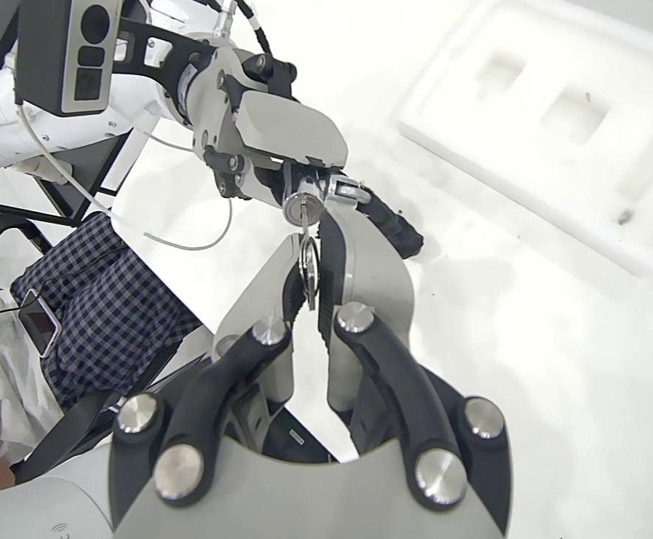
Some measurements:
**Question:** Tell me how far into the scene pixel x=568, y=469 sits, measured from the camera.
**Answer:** about 348 mm

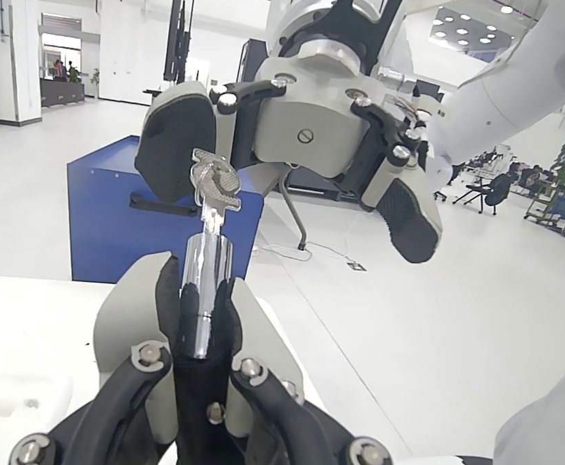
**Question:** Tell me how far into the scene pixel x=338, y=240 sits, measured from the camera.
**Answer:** about 3245 mm

